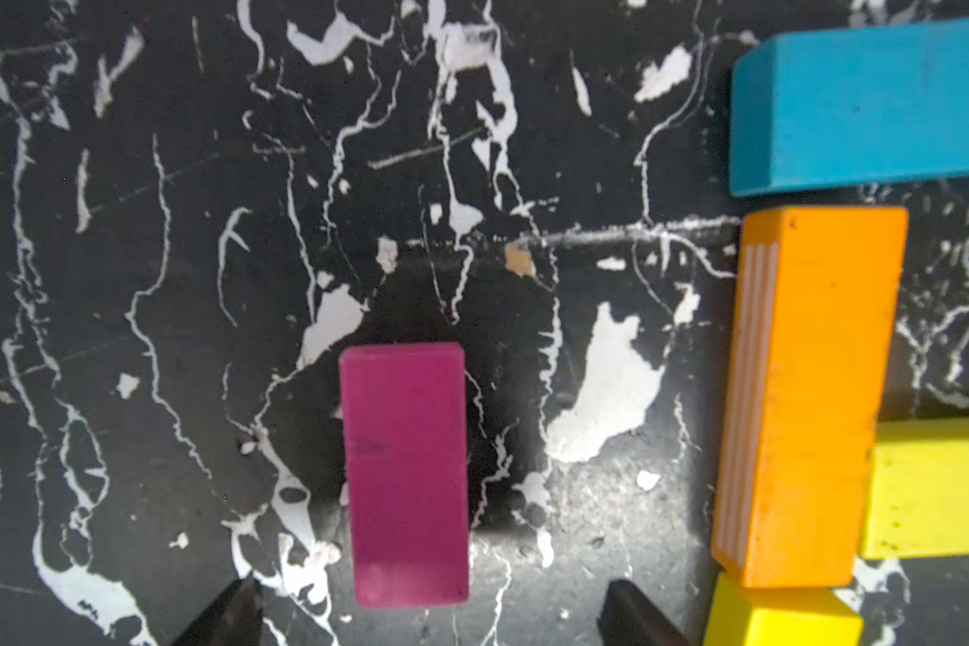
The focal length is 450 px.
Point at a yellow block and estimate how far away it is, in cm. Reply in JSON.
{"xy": [960, 504], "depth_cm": 11.0}
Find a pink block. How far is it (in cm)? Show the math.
Pixel: (403, 383)
Edge pixels: (401, 345), (412, 606)
Span in pixels = sqrt((412 - 401)**2 + (606 - 345)**2) = 261 px
True span ~ 6.1 cm
Distance from the camera = focal length * true span / span in pixels = 450 * 6.1 / 261 = 10.5 cm
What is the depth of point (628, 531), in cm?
12.5
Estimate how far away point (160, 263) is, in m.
0.11
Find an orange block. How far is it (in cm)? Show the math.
Pixel: (821, 259)
Edge pixels: (789, 587), (826, 207)
Span in pixels = sqrt((826 - 789)**2 + (587 - 207)**2) = 382 px
True span ~ 8.6 cm
Distance from the camera = focal length * true span / span in pixels = 450 * 8.6 / 382 = 10.1 cm
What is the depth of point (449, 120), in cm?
10.9
